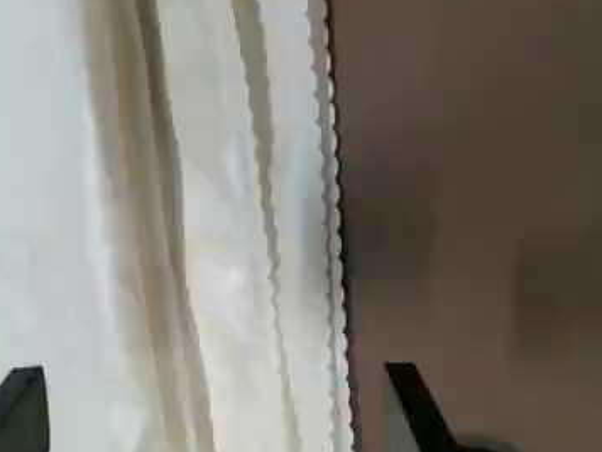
Question: How far are the pincers' tips from the fabric at <22, 117>? A rough figure will do.
Answer: approximately 5 in

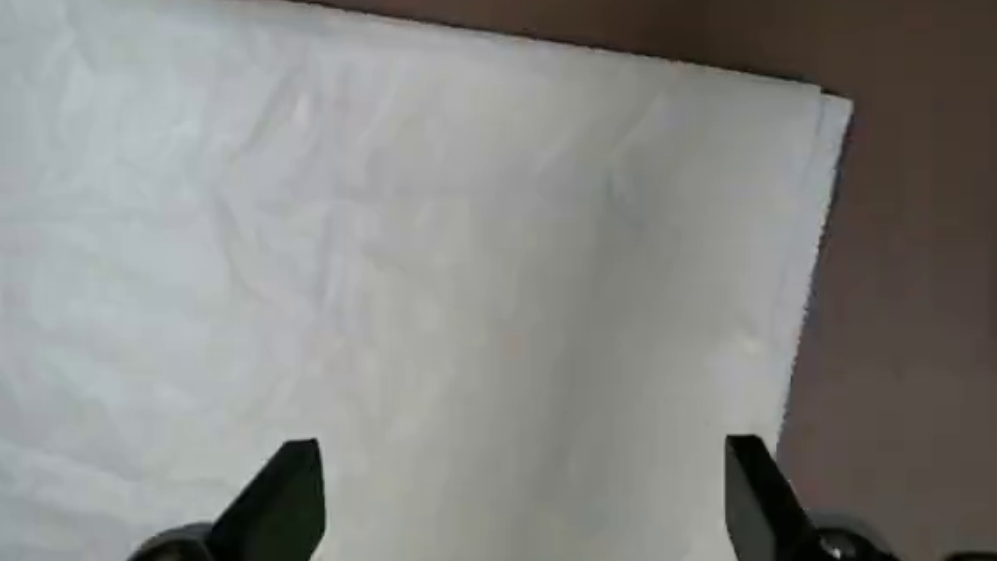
Question: How far are the pincers' tips from the fabric at <500, 267>? A rough figure will do.
Answer: approximately 13 in

